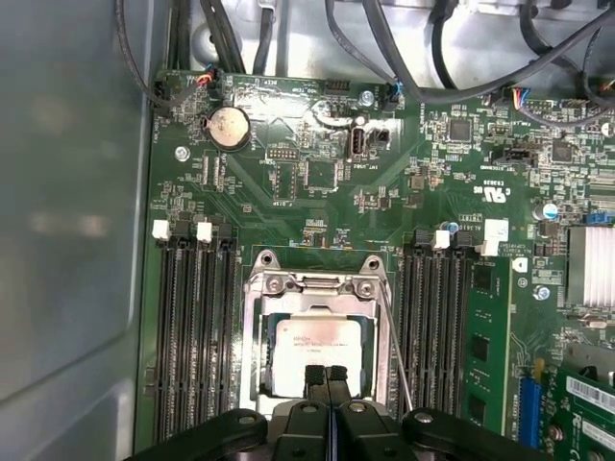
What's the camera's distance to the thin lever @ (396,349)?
19.7 centimetres
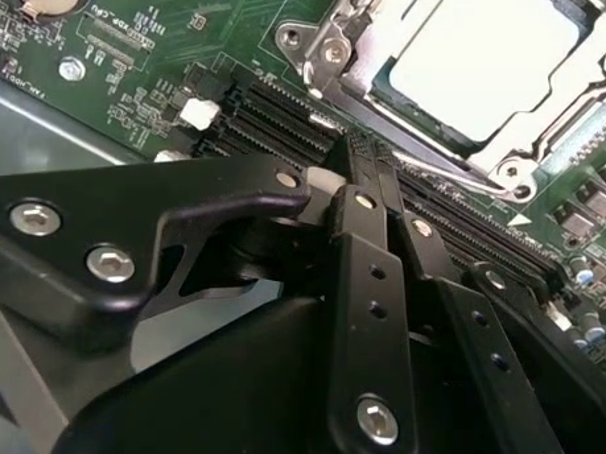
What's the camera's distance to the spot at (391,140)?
17.0 centimetres
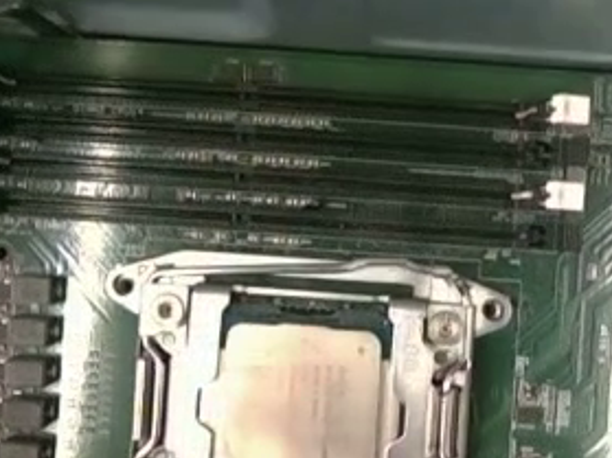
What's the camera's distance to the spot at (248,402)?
21.3 centimetres
